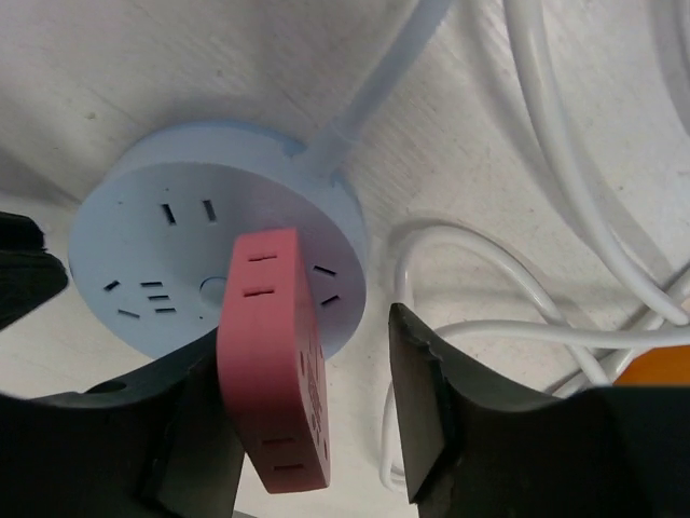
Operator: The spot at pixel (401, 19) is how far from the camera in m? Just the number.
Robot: 0.117
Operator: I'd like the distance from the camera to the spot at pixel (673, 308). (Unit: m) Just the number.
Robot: 0.161
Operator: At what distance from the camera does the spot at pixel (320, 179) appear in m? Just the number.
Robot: 0.133
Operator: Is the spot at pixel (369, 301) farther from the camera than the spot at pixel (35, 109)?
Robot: Yes
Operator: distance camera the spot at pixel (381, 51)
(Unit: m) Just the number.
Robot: 0.122
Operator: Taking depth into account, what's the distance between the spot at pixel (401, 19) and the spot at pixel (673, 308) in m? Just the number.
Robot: 0.147
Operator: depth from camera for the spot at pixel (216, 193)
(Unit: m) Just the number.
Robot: 0.118
